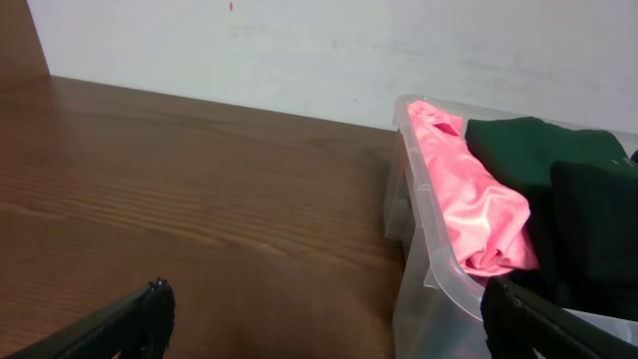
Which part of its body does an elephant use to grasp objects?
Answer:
Its trunk
Find the difference in distance from the camera, the white wall at (298, 50) versus the spot at pixel (583, 167). I need it in cm.
Answer:
34.0
between the spot at pixel (377, 242) and the pink garment at (469, 199) which is further from camera
Answer:
spot at pixel (377, 242)
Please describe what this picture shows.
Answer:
The picture shows a clear plastic bin holding pink, dark green and black fabric on a brown wooden surface in front of a white wall, with dark gripper fingers visible at the lower edges.
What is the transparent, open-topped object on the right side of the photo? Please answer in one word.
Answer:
Bin
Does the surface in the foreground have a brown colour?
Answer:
Yes, the surface is brown.
